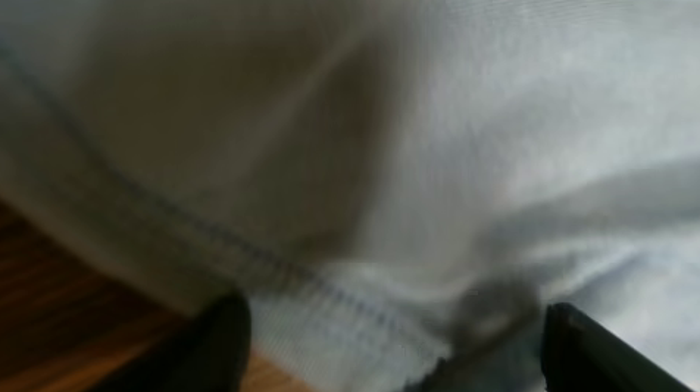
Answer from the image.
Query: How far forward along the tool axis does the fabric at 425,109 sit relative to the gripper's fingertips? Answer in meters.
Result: 0.018 m
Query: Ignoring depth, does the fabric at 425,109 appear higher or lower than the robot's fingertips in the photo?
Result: higher
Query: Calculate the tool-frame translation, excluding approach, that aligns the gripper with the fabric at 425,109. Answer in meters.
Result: right: 0.006 m, up: 0.038 m
